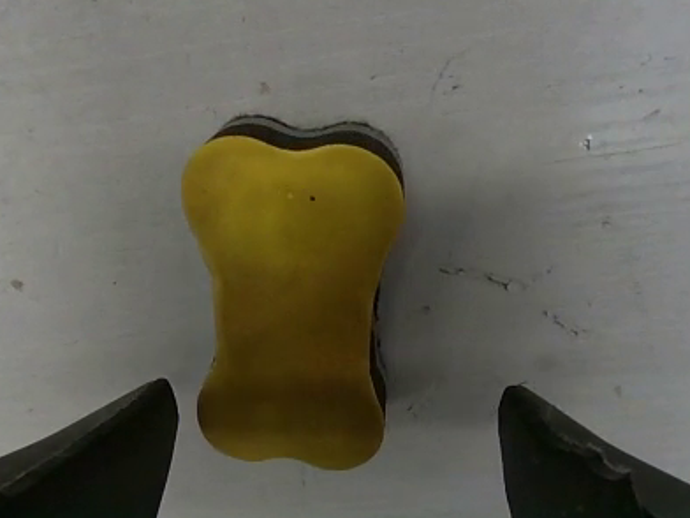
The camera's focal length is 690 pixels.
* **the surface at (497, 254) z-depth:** 14.6 centimeters
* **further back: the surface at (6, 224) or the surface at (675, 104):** the surface at (6, 224)
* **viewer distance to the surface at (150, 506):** 13.6 centimeters
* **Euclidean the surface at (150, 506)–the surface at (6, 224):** 6.8 centimeters
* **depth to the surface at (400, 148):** 13.8 centimeters
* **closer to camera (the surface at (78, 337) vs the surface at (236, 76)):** the surface at (236, 76)
